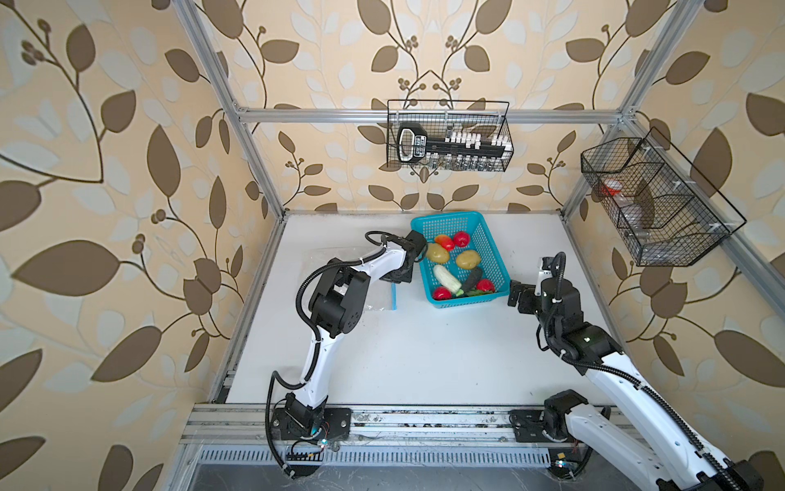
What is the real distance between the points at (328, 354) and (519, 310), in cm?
44.5
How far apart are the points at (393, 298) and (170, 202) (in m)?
0.637
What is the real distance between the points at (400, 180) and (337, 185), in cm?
24.1
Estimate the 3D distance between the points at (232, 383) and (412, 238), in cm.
63.3
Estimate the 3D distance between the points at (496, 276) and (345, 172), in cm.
64.8
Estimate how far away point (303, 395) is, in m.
0.639
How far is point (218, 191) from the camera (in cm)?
88.6
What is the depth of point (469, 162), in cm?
89.1
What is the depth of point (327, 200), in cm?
121.1
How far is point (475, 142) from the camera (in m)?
0.836
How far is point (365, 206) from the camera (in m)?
1.234
